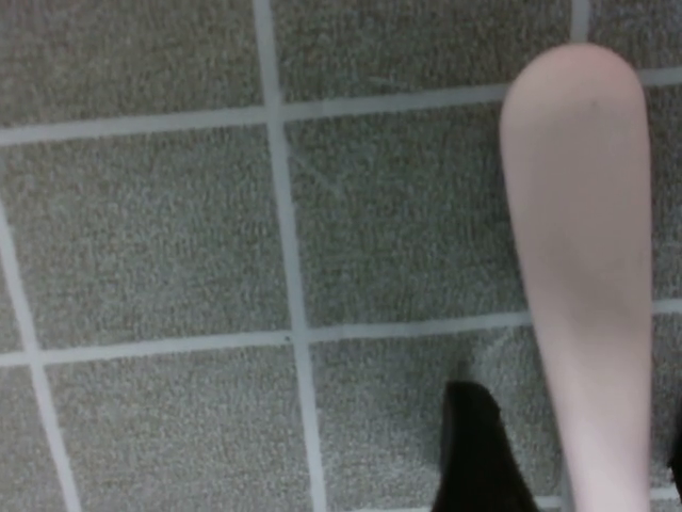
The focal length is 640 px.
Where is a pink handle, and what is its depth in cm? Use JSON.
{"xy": [581, 267], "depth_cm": 10.5}
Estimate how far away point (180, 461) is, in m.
0.131
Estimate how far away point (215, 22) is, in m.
0.104
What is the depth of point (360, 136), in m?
0.108
